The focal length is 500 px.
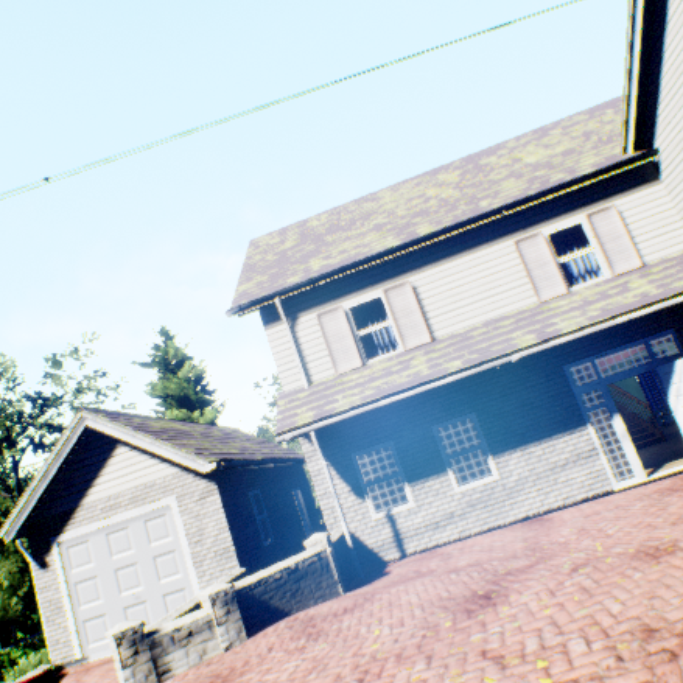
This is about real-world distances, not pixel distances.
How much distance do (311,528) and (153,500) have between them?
868 centimetres

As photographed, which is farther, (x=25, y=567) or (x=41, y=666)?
(x=25, y=567)

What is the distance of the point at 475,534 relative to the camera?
443 inches

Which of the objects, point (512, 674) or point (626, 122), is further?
point (626, 122)

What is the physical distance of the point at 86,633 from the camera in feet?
38.1

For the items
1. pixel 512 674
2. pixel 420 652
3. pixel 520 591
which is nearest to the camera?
pixel 512 674

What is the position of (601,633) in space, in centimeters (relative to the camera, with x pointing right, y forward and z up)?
(217, 396, -245)

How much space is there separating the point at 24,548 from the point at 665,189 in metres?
18.0

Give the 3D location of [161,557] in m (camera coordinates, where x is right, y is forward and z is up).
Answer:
(-4.44, 11.78, -5.33)

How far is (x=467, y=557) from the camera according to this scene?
29.0ft

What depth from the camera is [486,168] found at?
15899 mm

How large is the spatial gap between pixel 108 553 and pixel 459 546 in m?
8.58

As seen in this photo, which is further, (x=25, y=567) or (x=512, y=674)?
(x=25, y=567)

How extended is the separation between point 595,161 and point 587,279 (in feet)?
9.78

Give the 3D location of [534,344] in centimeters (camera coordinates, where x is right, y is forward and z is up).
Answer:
(401, 1041, -10)

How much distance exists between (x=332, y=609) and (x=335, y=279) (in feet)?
25.0

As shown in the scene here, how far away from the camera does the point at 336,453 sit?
11.7 metres

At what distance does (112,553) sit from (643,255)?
47.9 feet

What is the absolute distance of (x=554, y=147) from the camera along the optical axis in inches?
601

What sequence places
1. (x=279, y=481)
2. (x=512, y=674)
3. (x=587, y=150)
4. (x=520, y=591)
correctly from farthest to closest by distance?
(x=279, y=481) > (x=587, y=150) > (x=520, y=591) > (x=512, y=674)

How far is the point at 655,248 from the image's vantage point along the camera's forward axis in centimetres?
1174

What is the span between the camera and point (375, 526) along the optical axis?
11202mm

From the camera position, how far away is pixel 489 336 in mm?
11234
